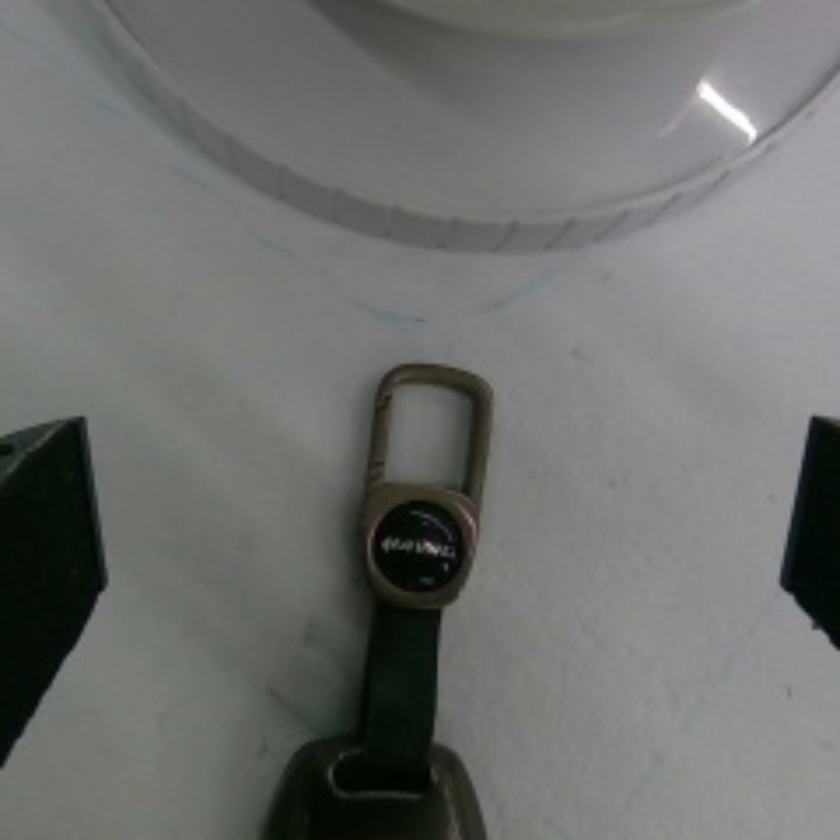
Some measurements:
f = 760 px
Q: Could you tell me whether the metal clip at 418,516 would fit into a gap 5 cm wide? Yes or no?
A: Yes.
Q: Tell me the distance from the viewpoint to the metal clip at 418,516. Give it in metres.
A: About 0.133 m from the camera.
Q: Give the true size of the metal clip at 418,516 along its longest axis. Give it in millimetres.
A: It's about 43 mm long.
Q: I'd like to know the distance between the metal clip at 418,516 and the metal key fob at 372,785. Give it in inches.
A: The distance is about 1.8 in.
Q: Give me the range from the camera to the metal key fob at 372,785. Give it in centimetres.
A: I'd estimate 12.3 cm.
